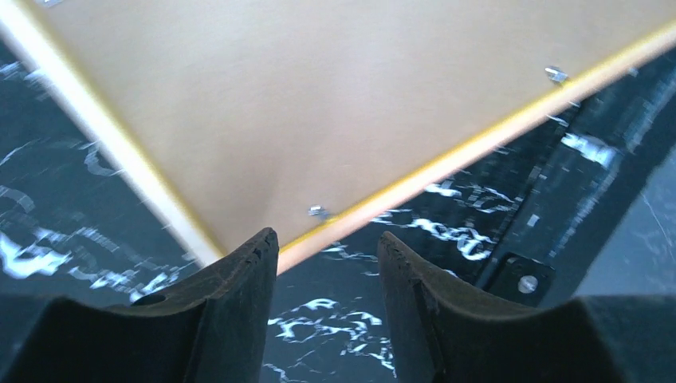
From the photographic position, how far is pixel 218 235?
0.829ft

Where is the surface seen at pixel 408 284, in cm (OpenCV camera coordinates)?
(2.0, 2.3, 9.0)

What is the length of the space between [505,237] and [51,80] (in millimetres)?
374

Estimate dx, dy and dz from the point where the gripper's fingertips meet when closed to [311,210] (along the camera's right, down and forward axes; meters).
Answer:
(-0.013, -0.006, 0.112)

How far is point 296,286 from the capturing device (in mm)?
294

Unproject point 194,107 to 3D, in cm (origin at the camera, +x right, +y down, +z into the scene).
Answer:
(-8.7, -5.6, 21.9)

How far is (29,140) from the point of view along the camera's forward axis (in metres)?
0.215

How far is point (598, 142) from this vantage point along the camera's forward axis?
12.28 inches

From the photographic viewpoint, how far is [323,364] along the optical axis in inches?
13.06

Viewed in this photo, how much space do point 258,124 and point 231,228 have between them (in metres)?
0.079

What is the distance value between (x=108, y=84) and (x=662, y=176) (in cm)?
48.8

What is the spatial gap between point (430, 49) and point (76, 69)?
8.75 inches

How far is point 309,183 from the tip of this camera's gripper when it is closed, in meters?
0.108

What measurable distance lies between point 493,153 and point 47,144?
32.7 centimetres

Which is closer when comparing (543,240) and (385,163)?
(385,163)

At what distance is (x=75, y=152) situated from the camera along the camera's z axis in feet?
0.729

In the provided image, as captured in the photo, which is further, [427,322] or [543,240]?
[543,240]

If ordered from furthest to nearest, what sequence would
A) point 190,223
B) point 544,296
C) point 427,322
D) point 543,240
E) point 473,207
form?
1. point 544,296
2. point 543,240
3. point 473,207
4. point 190,223
5. point 427,322

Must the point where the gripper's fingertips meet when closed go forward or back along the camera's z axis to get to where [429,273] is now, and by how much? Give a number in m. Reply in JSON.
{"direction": "back", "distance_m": 0.054}

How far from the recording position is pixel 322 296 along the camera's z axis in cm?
30.4

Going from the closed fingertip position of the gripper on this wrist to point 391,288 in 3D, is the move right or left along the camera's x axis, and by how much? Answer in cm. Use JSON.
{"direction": "right", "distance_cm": 2.2}

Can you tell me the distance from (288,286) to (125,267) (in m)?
0.126

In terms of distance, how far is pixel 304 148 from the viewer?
0.800 feet

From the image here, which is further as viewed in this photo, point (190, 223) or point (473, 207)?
point (473, 207)

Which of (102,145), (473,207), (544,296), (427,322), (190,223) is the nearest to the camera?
(427,322)

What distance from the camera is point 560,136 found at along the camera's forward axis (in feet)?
0.986

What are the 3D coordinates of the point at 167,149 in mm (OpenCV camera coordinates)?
(-107, -29, 224)
